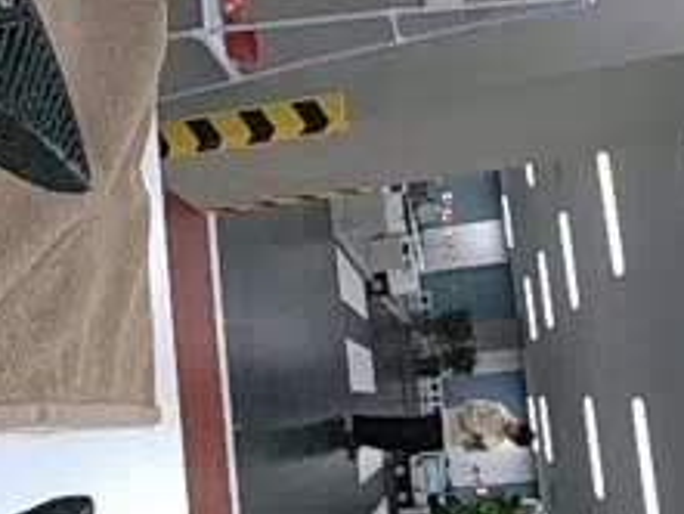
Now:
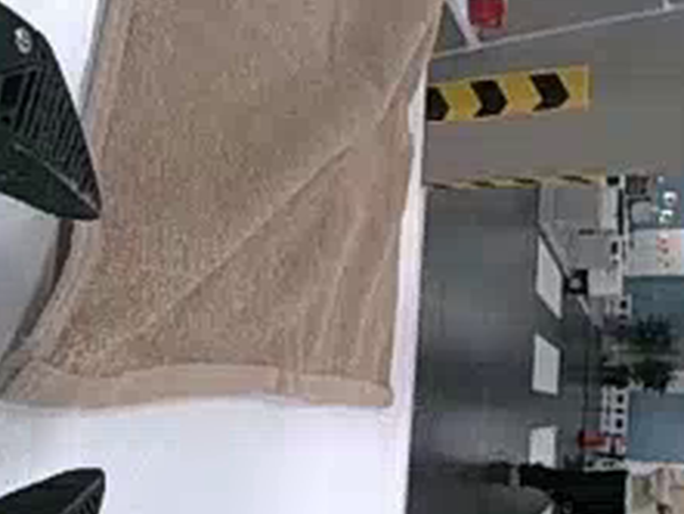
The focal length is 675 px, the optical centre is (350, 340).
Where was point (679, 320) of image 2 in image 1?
[474, 307]
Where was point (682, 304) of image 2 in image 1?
[475, 293]
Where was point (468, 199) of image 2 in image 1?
[262, 218]
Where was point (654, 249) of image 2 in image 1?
[441, 246]
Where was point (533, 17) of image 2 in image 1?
[285, 51]
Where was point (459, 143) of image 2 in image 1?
[235, 171]
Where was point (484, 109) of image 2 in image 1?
[254, 137]
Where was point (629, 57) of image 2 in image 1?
[376, 83]
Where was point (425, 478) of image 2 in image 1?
[256, 493]
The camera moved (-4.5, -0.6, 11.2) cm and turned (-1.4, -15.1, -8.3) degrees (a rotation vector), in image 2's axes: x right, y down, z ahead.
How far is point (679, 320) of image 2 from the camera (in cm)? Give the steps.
Match in image 1: (474, 307)
Lens distortion: small
Without the rotation = (474, 307) rotated by (1.4, 15.1, 8.3) degrees = (677, 320)
Parallax in x = 677 − 679 = -2 px, too small to triangulate
Estimated depth ≈ 1259.6 cm
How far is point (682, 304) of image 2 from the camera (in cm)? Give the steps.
Match in image 1: (475, 293)
Lens distortion: small
Without the rotation = (475, 293) rotated by (1.4, 15.1, 8.3) degrees = (681, 305)
Parallax in x = 681 − 682 = -1 px, too small to triangulate
Estimated depth ≈ 1256.3 cm
